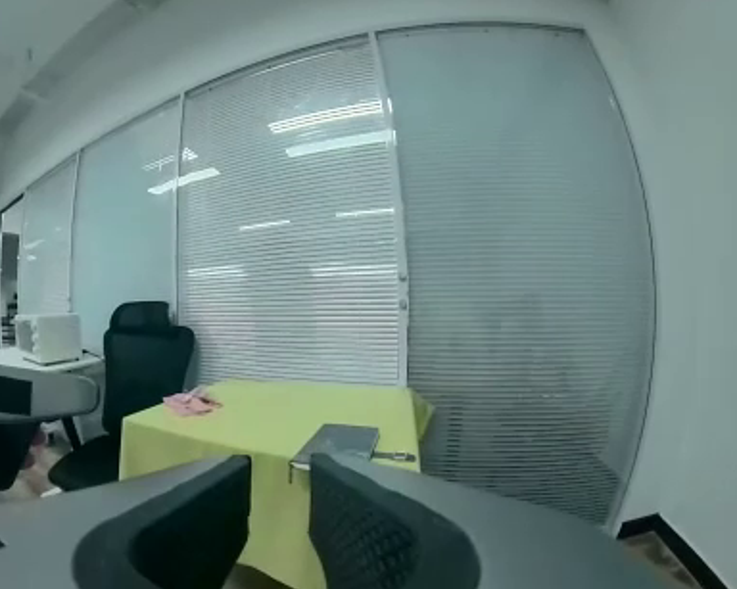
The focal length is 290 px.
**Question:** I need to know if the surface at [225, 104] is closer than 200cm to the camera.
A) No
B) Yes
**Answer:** B

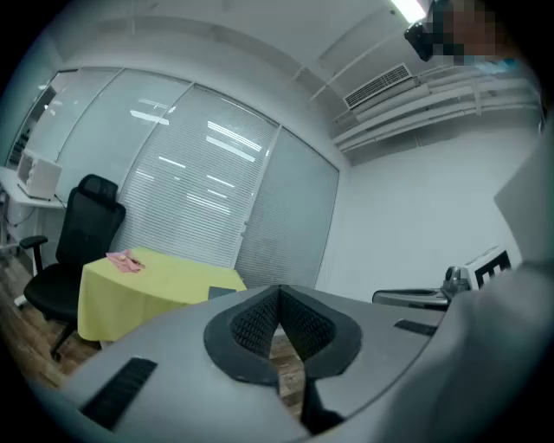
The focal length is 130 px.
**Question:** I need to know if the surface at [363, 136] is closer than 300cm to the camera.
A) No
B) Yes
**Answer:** B

